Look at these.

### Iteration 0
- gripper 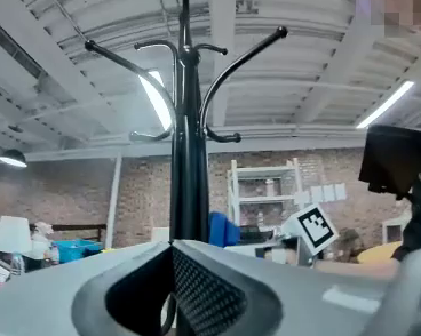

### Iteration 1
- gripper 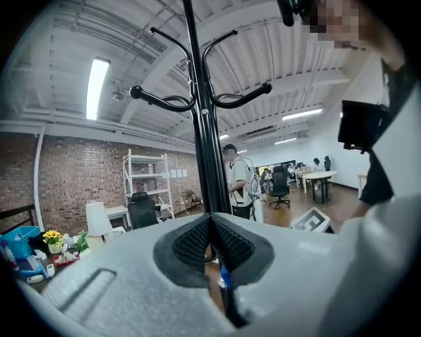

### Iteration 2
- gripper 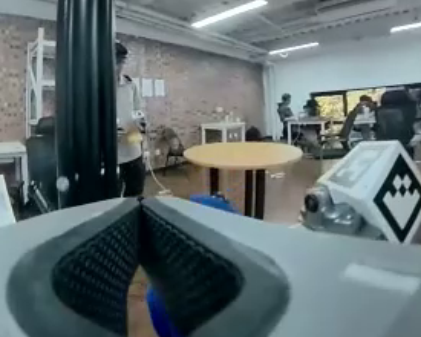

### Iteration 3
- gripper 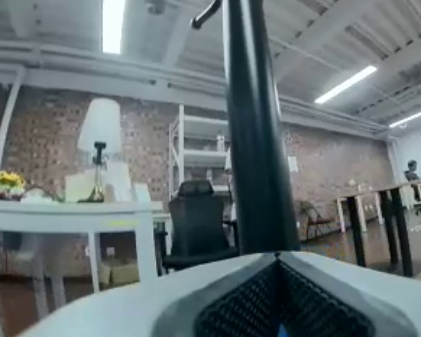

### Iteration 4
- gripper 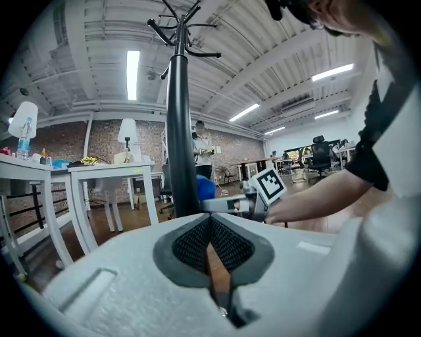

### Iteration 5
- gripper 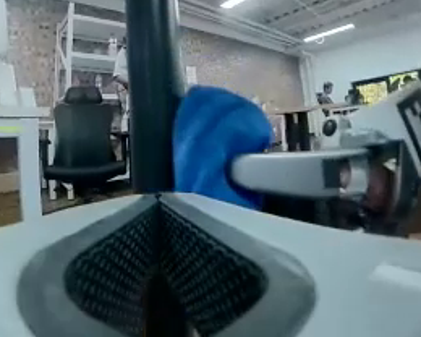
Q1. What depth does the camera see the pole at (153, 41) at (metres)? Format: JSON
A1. {"value_m": 0.17}

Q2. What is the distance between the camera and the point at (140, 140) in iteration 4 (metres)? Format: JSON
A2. {"value_m": 2.49}

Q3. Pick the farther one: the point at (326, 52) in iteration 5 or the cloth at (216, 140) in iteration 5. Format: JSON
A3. {"value": "point at (326, 52) in iteration 5"}

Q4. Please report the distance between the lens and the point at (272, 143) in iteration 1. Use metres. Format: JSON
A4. {"value_m": 4.54}

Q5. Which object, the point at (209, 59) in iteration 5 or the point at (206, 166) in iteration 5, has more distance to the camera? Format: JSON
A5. {"value": "point at (209, 59) in iteration 5"}

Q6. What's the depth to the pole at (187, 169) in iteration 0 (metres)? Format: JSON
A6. {"value_m": 0.25}

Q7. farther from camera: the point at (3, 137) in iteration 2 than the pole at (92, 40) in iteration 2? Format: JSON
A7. {"value": true}

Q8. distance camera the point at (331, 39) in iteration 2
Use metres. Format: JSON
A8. {"value_m": 5.07}

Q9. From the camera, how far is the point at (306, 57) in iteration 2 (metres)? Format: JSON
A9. {"value_m": 5.52}

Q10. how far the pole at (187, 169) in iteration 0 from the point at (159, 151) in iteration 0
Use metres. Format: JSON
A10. {"value_m": 3.27}

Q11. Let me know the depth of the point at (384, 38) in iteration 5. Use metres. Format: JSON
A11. {"value_m": 4.80}

